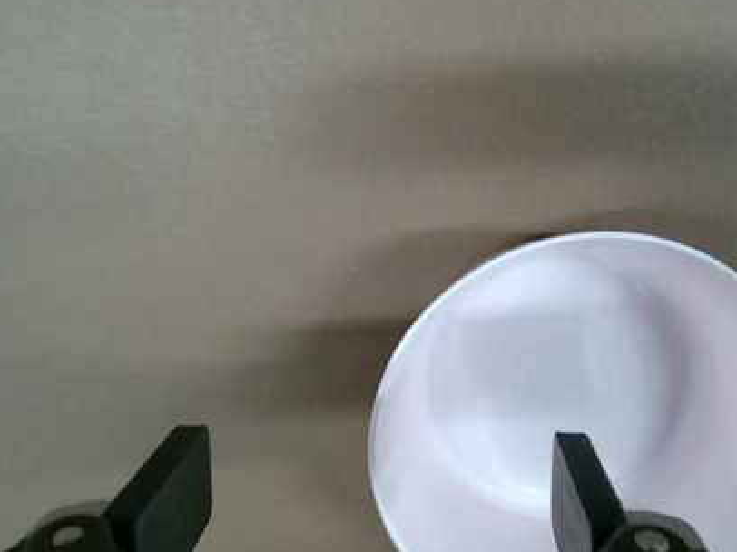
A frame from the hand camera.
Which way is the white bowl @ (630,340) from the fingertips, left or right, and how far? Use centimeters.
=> Right by 7.4 centimeters
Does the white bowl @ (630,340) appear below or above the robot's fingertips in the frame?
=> Above
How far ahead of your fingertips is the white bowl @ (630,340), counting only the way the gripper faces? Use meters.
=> Approx. 0.057 meters
